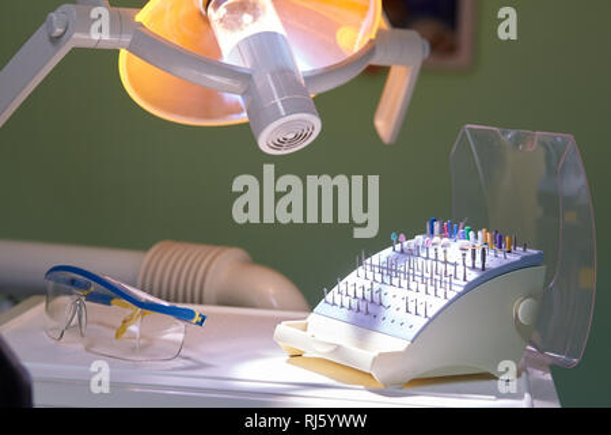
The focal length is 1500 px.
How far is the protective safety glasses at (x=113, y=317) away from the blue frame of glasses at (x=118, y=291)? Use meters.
0.032 meters.

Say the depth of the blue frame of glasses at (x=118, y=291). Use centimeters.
148.1 centimeters.

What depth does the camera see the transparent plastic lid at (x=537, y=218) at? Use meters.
1.516 meters.

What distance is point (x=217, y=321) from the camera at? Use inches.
64.1 inches.

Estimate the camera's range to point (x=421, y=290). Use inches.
56.2 inches.

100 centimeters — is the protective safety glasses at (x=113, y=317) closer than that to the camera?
No.

